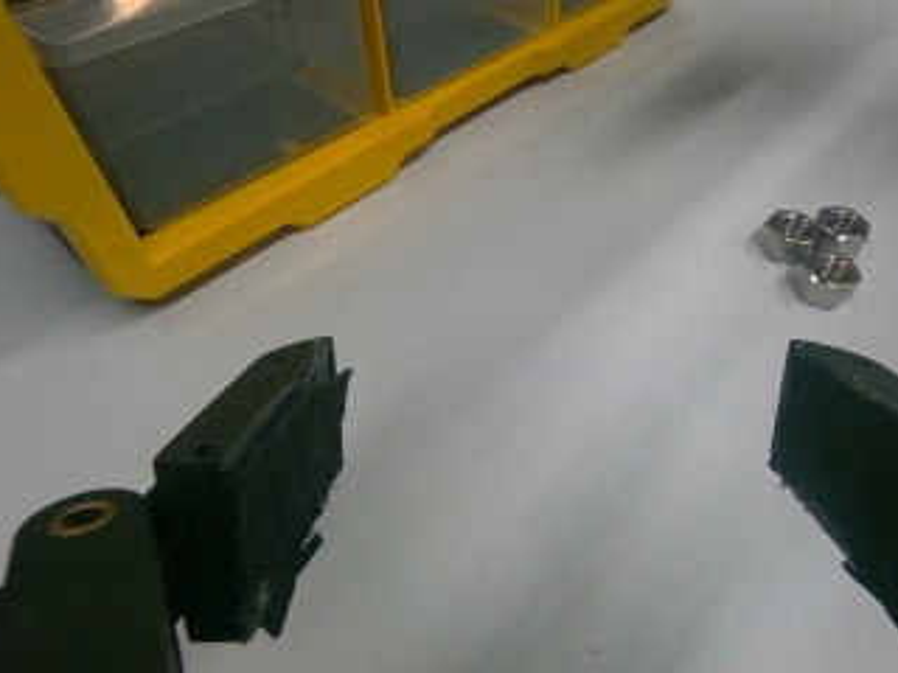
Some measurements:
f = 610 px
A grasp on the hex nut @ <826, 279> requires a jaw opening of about 2.2 cm.
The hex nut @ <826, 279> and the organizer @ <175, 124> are 24.7 cm apart.
